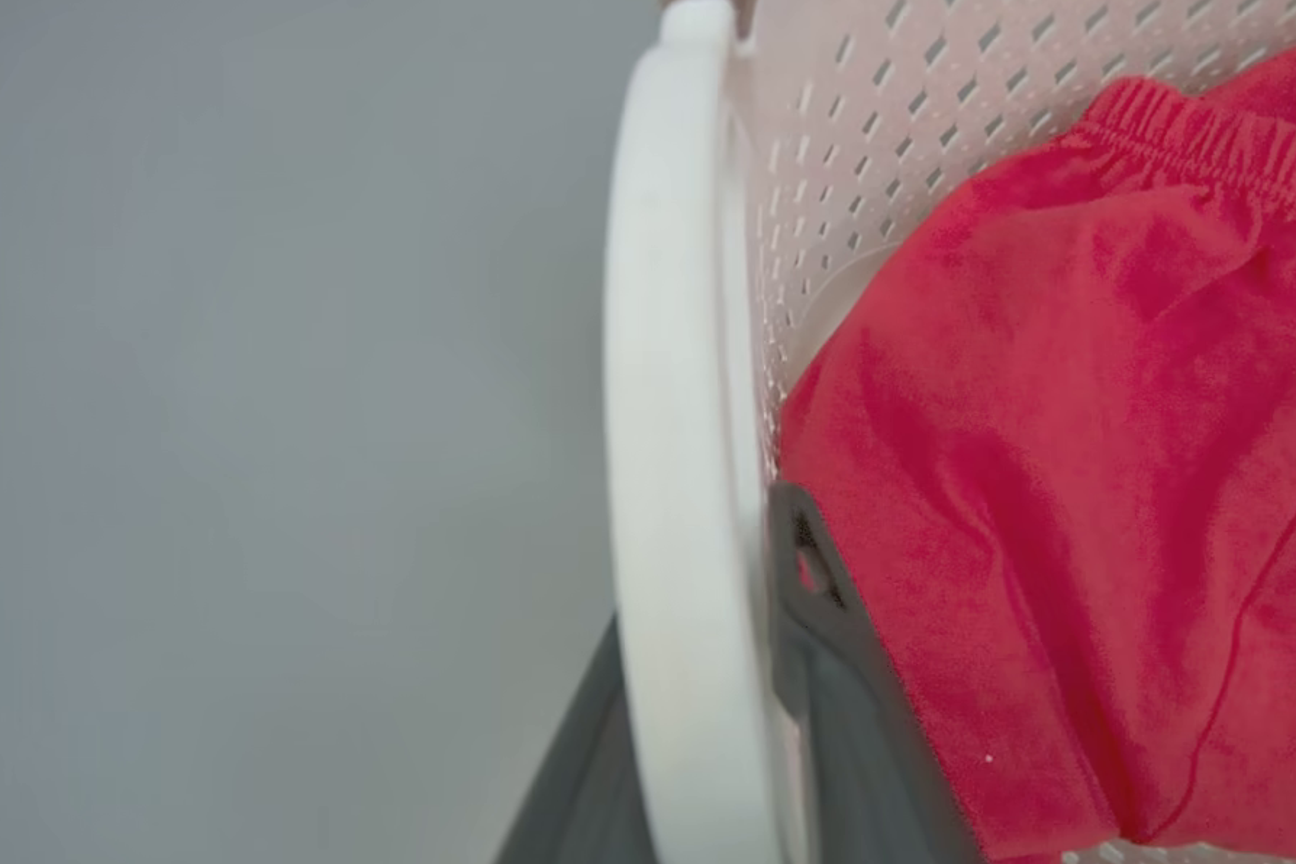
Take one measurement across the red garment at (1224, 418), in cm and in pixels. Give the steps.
Real size ≈ 15.9 cm
Edges: (1183, 96), (1280, 854)
Size in the image = √((1280 - 1183)² + (854 - 96)²) = 764 px
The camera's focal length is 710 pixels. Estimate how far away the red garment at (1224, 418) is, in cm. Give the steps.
Distance from the camera = focal length × real size / size in the image = 710 × 15.9 / 764 = 14.8 cm
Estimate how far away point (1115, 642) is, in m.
0.144
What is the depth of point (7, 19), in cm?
22.7
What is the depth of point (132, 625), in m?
0.205
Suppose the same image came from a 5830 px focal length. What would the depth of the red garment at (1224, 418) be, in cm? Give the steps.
Distance from the camera = focal length × real size / size in the image = 5830 × 15.9 / 764 = 121.3 cm
